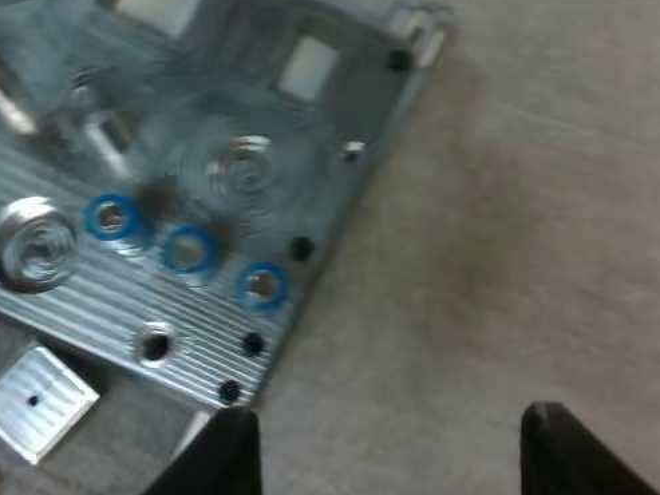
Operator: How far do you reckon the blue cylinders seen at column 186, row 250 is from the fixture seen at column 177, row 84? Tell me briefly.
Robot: roughly 0.073 meters
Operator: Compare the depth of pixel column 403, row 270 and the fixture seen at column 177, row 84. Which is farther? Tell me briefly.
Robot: Looks like pixel column 403, row 270.
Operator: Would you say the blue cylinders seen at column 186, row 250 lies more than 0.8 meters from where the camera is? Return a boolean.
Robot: False
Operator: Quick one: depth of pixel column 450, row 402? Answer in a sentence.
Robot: I'd estimate 0.407 meters.
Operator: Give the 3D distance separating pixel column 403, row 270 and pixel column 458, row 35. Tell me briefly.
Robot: Straight line: 0.129 meters.
